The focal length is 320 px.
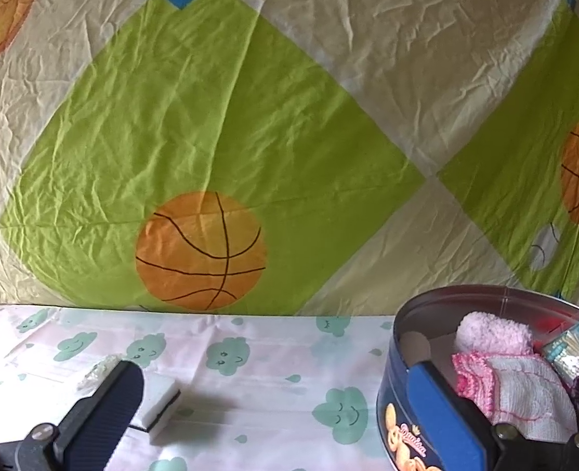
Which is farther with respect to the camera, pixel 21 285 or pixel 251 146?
pixel 21 285

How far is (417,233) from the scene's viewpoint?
35.3 cm

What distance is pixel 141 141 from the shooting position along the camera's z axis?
0.289m

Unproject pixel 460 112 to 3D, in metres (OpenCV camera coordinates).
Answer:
(0.187, -0.140, 0.296)

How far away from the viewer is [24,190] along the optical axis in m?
0.294

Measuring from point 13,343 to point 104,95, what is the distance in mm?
324

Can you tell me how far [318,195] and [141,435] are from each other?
0.881 ft

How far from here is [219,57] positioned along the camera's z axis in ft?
0.894

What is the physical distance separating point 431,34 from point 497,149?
0.157 m

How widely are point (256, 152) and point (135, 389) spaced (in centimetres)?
24.6

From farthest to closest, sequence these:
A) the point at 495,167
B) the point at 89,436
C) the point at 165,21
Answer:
the point at 495,167
the point at 165,21
the point at 89,436

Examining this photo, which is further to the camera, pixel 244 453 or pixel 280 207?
pixel 280 207

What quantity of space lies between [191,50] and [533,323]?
1.562 ft

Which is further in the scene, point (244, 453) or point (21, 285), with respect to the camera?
point (21, 285)

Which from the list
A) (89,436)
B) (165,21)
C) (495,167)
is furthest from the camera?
(495,167)

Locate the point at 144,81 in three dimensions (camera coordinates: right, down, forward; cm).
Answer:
(-14.4, -16.2, 27.4)

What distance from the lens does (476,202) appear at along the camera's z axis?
34.6 centimetres

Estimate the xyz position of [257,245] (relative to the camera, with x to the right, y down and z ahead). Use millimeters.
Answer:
(-34, 10, 335)

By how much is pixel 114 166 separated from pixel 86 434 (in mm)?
298

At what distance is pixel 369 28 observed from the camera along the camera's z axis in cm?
26.9

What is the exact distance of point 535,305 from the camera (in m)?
0.280

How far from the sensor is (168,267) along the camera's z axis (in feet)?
1.101

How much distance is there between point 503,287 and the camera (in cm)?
29.9
